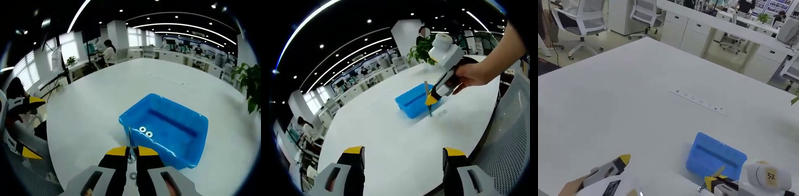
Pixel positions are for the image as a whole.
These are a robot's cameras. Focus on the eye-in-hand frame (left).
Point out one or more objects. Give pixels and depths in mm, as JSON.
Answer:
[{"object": "blue container", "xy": [161, 98], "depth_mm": 208}]

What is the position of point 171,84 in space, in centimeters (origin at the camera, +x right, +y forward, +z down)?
(19.6, 38.0, -10.0)

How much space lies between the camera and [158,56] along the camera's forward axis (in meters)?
2.47

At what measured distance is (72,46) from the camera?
2.56 meters

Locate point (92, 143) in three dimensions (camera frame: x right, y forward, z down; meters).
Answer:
(-0.094, 0.177, 0.095)

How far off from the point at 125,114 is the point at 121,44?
434.9cm

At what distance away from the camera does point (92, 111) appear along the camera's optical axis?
268mm

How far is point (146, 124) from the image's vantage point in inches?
8.27

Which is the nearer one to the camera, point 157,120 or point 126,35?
point 157,120

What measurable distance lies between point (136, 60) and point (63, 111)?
0.86 meters

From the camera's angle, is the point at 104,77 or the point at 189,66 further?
the point at 189,66

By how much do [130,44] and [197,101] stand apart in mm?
5484

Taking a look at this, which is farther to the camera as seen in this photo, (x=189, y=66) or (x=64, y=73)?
(x=189, y=66)

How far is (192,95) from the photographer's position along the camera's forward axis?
0.29 meters

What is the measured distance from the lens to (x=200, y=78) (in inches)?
17.80

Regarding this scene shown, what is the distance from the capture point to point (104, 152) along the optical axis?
0.528 ft

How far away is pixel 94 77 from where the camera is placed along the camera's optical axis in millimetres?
555

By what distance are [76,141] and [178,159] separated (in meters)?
0.23
